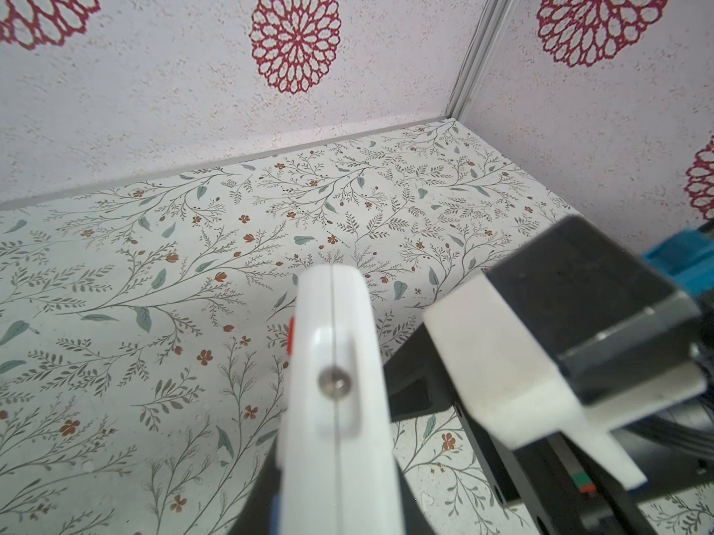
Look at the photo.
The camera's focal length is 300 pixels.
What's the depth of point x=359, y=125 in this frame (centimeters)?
70.2 centimeters
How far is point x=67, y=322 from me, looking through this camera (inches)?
12.5 inches
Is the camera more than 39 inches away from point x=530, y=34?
no
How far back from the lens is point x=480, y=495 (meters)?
0.304 meters
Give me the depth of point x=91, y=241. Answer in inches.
15.1 inches
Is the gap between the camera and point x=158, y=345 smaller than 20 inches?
yes
